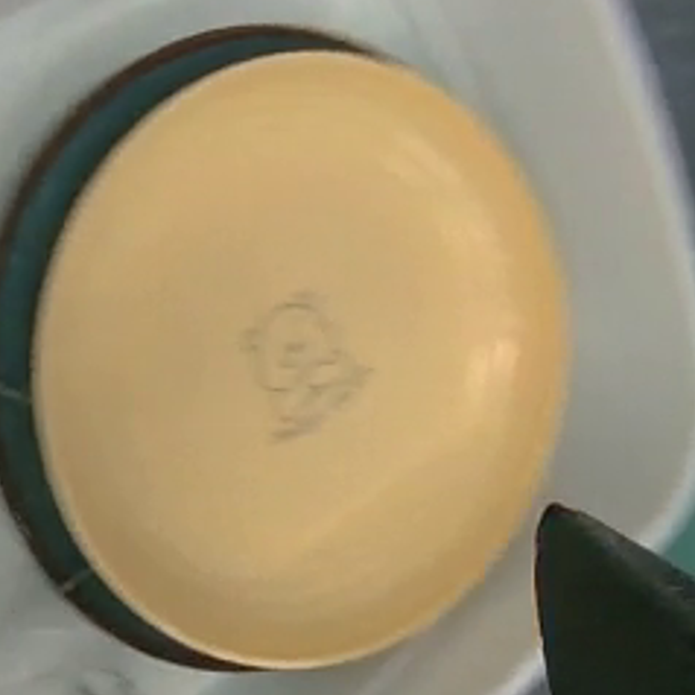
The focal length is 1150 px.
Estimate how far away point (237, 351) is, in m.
0.384
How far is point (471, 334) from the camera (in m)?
0.421
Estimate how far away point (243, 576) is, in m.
0.390
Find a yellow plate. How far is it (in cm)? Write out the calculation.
Pixel: (305, 310)
Endpoints: (302, 56), (302, 664)
Span in the image = 664 - 56 = 608 px
Physical span: about 19.7 cm
Depth = focal length * physical span / span in the image = 1150 * 19.7 / 608 = 37.3 cm
